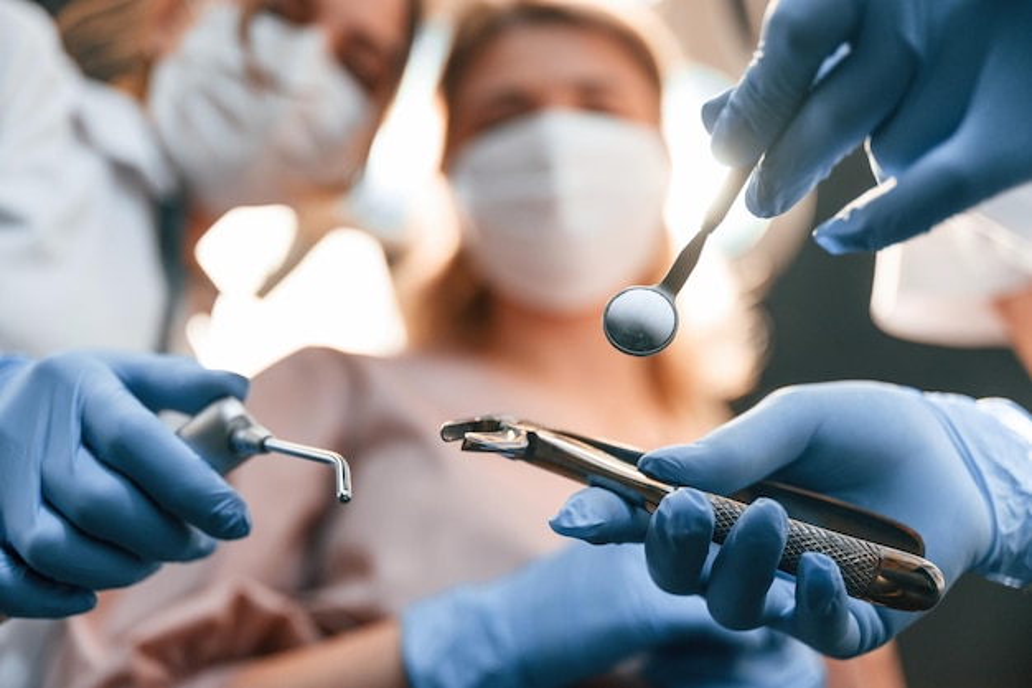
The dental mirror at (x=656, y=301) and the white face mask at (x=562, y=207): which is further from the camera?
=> the white face mask
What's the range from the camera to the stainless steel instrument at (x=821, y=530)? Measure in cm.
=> ~55.5cm
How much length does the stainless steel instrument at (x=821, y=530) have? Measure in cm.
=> ~17.6cm
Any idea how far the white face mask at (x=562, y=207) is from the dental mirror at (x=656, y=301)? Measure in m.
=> ~0.345m
